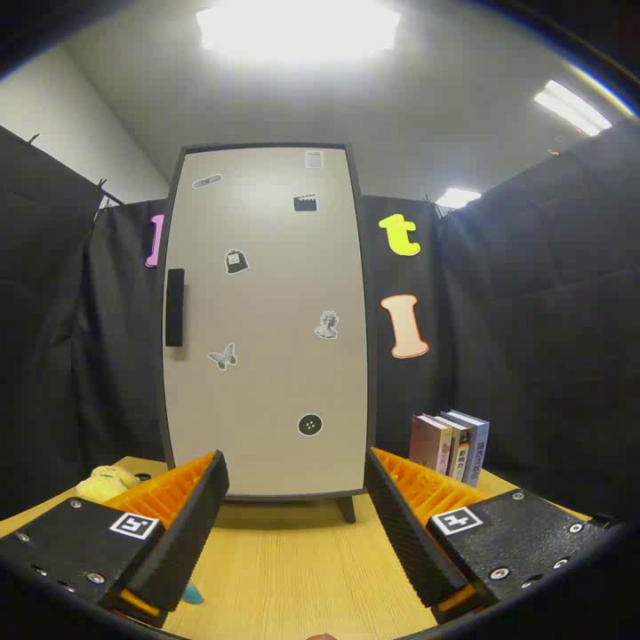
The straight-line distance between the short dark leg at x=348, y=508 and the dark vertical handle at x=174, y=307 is 612 mm.
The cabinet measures 338 mm across.
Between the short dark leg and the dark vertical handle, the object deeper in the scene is the short dark leg.
